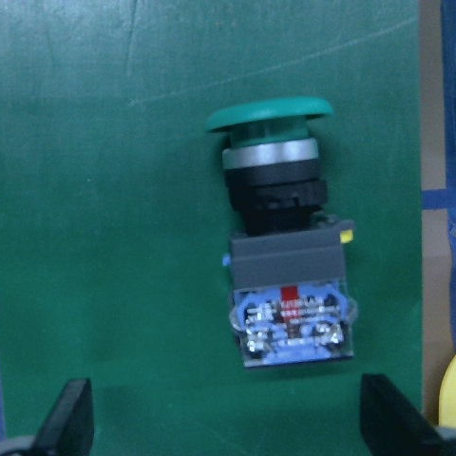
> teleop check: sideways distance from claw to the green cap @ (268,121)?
Right: 0.4 in
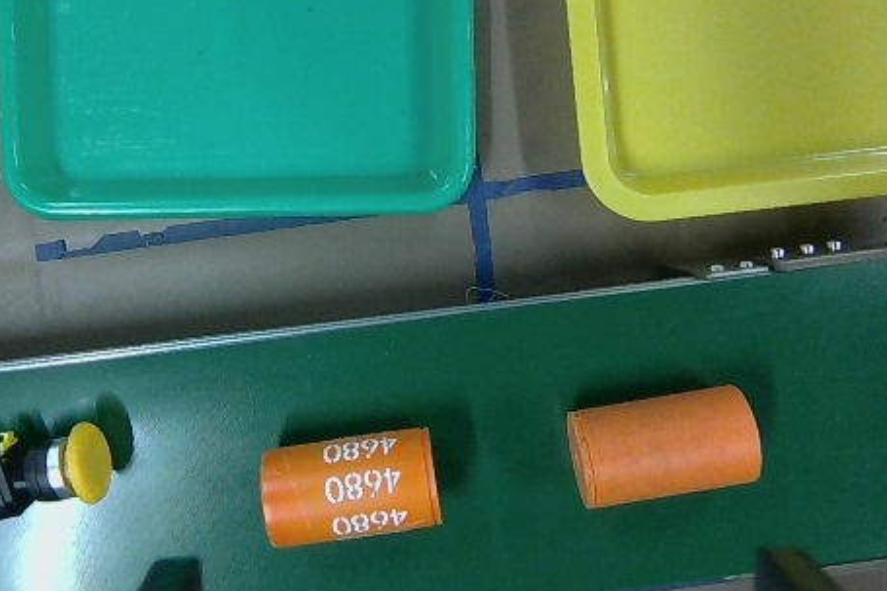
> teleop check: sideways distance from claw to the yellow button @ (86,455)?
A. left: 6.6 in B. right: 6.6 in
A
